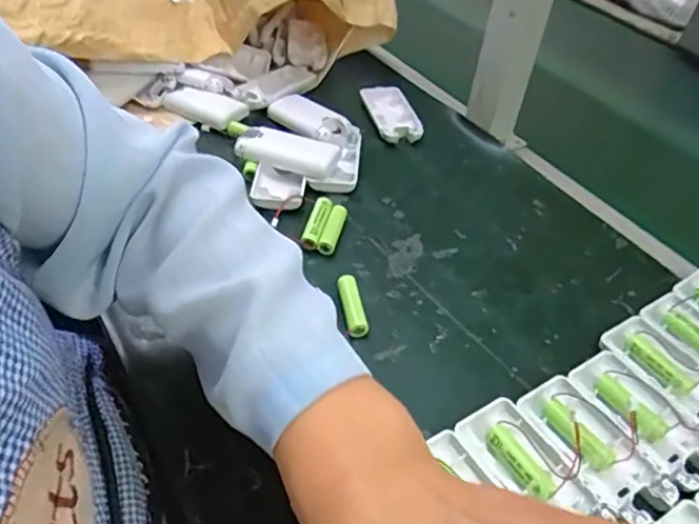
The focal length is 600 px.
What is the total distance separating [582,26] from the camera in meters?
0.879

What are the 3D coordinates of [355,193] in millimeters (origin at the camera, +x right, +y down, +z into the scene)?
(5, -62, 538)

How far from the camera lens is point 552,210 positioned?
538 millimetres

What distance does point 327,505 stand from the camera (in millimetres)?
224

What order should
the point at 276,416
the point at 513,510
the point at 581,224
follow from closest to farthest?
the point at 513,510 < the point at 276,416 < the point at 581,224

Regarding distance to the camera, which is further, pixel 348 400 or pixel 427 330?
pixel 427 330

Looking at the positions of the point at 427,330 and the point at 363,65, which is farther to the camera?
the point at 363,65

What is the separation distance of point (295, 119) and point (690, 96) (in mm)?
556

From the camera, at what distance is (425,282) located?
46.6 centimetres

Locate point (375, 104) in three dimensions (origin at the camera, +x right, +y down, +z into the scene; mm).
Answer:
(27, -166, 628)

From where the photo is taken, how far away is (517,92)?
67.6 centimetres

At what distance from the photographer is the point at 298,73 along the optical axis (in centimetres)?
65.2

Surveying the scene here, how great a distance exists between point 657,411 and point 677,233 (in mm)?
209

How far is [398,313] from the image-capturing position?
44.3 centimetres

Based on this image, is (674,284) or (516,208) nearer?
(674,284)

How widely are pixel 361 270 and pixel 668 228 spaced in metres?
0.283

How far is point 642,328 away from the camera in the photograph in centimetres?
42.8

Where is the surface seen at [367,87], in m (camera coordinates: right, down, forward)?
(0.020, -0.187, 0.638)

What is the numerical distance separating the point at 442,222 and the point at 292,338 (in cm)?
28.3

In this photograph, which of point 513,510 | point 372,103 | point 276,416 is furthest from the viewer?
point 372,103

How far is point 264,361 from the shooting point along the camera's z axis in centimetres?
25.5

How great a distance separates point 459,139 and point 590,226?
0.510 feet

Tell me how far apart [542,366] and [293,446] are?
0.240 metres
